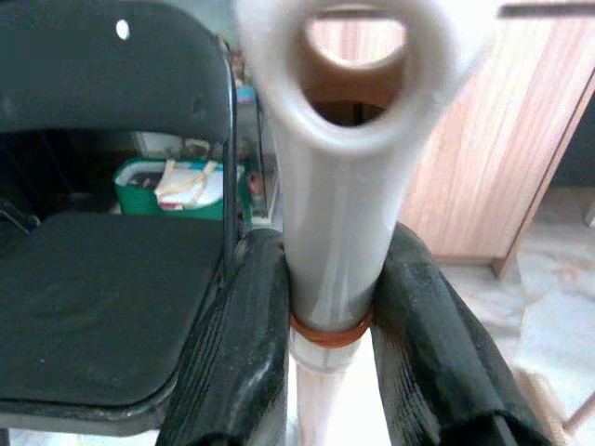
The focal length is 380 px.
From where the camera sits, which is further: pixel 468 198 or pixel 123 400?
pixel 468 198

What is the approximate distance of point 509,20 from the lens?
0.68 metres

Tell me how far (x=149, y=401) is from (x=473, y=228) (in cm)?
85.5

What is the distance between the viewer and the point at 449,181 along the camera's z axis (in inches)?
35.44

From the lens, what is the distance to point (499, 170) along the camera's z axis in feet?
2.86

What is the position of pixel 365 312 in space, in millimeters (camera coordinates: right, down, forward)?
(15, 20, 85)

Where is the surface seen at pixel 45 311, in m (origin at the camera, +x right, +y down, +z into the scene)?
(-0.359, 0.124, 0.529)

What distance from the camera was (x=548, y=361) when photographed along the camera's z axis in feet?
2.93

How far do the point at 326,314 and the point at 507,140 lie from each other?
88.9 centimetres

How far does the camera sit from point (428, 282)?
0.228ft

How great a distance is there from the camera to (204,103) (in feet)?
1.76

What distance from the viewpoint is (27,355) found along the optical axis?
47.7 cm

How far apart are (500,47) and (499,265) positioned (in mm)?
610

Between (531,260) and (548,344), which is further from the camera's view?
(531,260)

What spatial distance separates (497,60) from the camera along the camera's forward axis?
72.2cm

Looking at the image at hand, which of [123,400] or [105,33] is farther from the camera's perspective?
[105,33]

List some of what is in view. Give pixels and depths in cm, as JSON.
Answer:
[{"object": "broom handle", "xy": [339, 214], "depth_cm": 6.1}]

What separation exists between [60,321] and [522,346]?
38.51 inches
